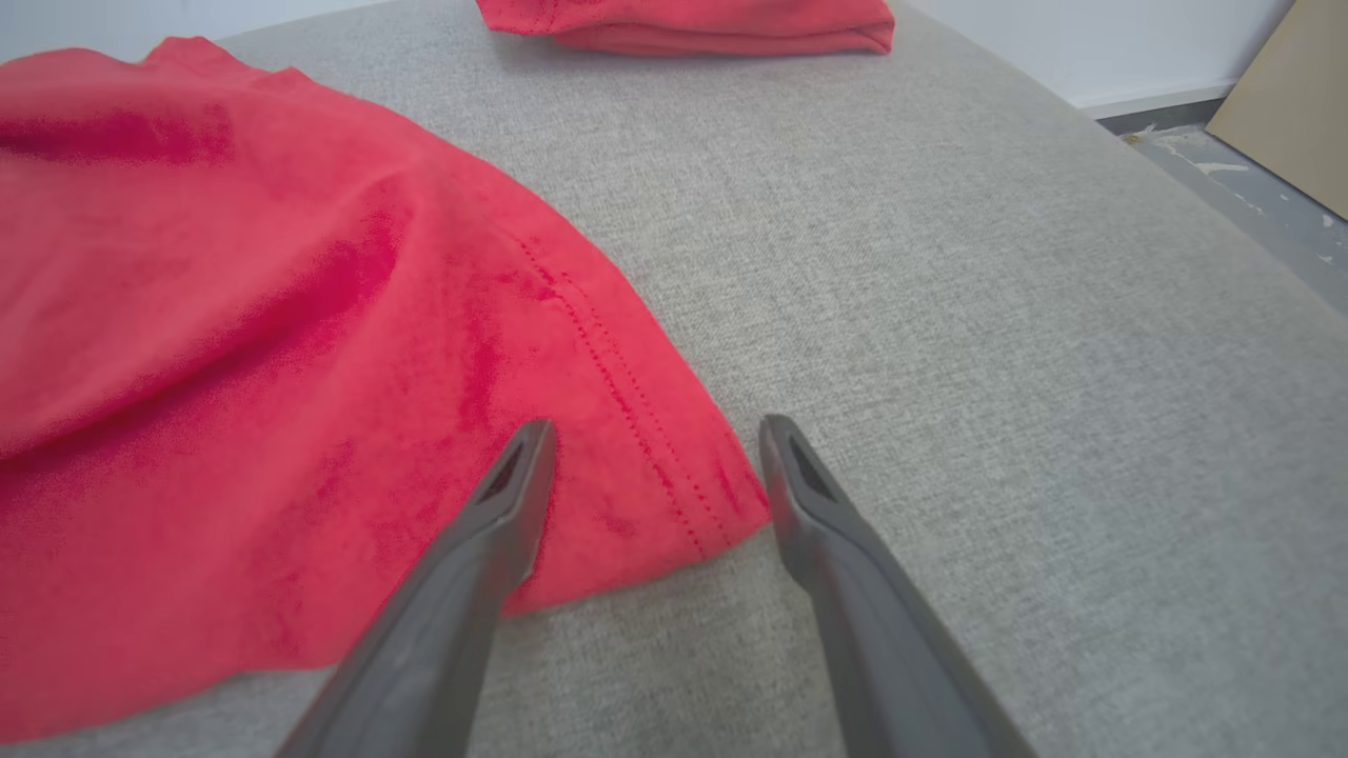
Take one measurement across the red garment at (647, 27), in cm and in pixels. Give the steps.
Physical size ≈ 16.3 cm
Endpoints: (490, 27), (893, 27)
Apparent size = 893 - 490 = 403 px
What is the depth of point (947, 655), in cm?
6.3
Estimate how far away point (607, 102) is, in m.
0.188
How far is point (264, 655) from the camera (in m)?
0.099
